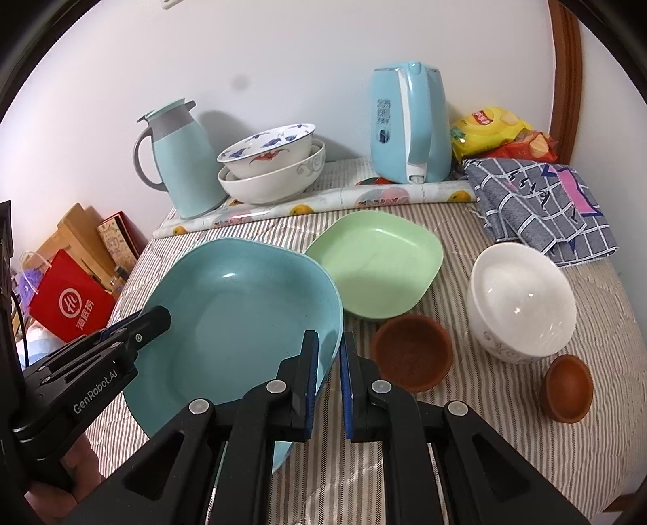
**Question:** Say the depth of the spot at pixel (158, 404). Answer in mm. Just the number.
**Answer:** 121

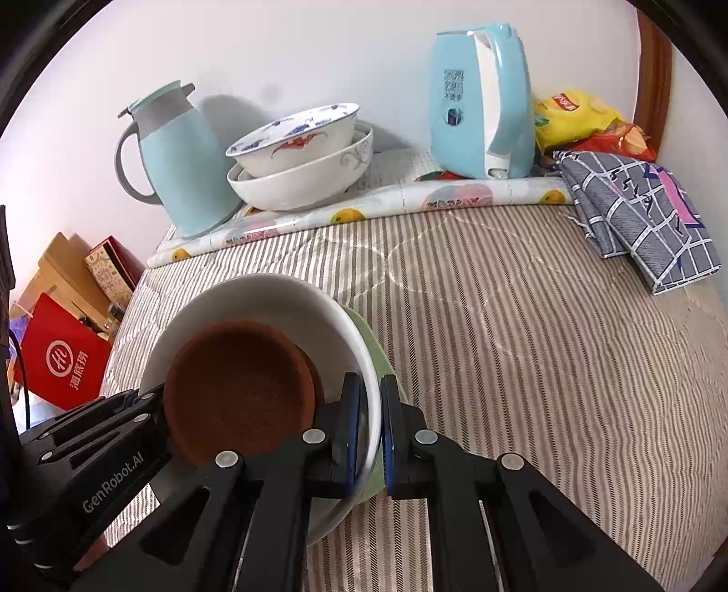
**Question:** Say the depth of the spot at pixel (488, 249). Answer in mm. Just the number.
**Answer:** 254

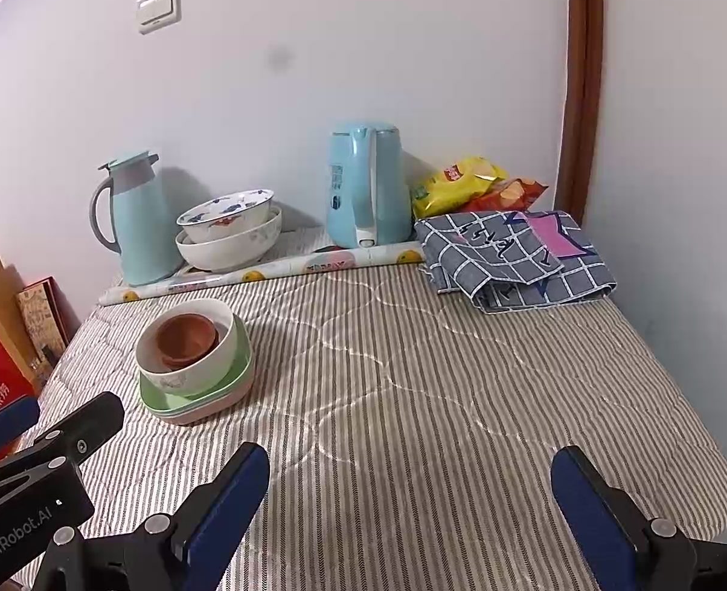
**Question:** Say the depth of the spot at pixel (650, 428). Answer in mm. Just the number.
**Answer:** 283

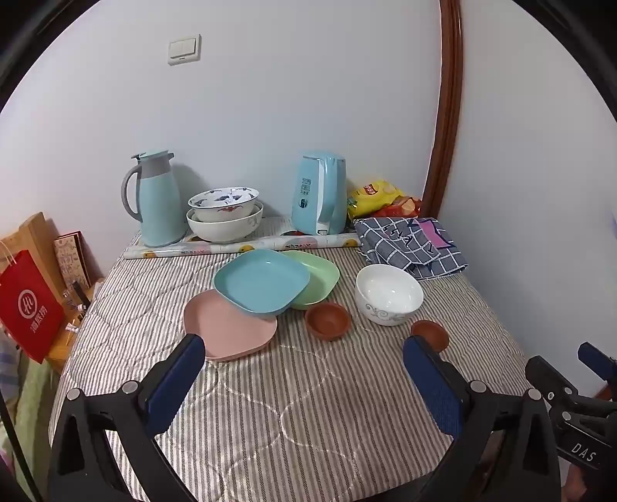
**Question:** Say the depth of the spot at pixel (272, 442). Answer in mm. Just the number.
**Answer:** 227

